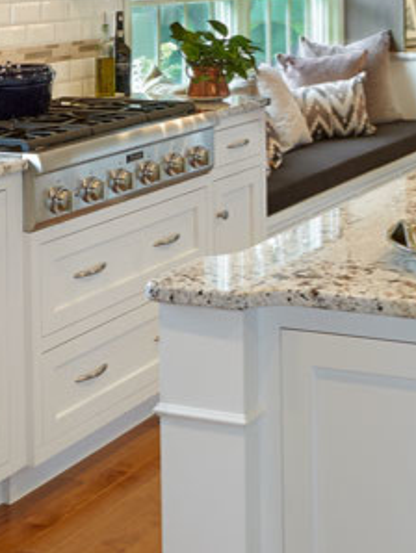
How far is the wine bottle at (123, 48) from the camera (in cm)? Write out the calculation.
Edges: (120, 11), (124, 95)
Physical size ≈ 30.1 cm
Size in pixels = √((124 − 120)² + (95 − 11)²) = 84 px
Focal length ≈ 1310 px
Distance from the camera = focal length × physical size / size in pixels = 1310 × 30.1 / 84 = 469.4 cm
